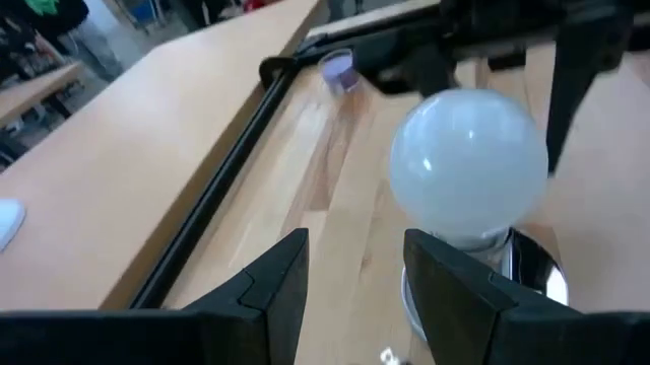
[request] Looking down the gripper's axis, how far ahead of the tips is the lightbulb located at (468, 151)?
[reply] 1.0 in
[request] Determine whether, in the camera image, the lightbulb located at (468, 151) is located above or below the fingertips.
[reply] above
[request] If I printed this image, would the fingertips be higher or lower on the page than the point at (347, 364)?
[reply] higher
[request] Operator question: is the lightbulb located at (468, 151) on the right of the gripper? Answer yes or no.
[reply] yes
